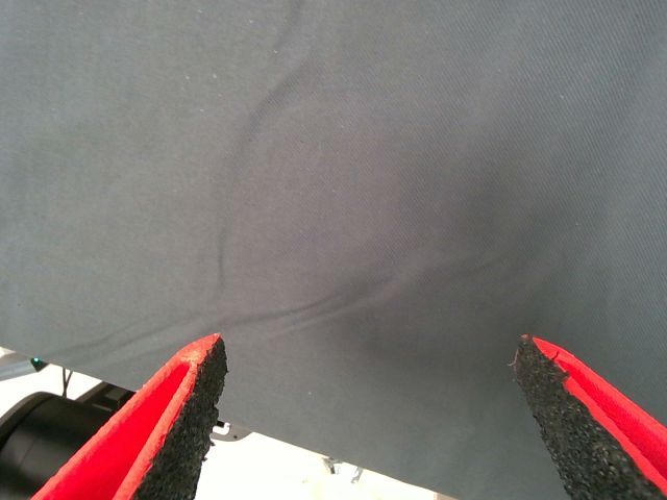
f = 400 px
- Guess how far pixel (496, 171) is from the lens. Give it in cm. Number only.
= 16.1
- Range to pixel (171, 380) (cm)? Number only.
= 7.8
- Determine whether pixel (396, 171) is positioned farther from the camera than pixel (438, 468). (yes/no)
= no
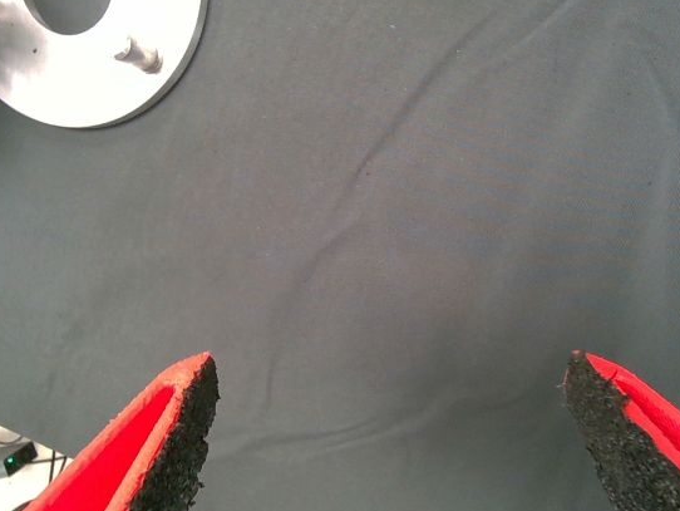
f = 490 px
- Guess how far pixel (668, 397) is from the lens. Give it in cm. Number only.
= 21.5
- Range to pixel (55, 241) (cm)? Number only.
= 25.1
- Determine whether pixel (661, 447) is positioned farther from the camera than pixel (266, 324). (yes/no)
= no
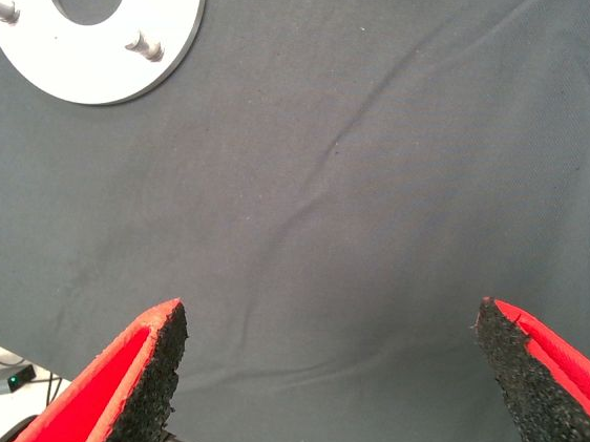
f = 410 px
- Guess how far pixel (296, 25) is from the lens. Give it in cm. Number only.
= 21.3
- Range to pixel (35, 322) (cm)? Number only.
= 26.4
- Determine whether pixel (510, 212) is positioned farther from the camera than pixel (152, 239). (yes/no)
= no
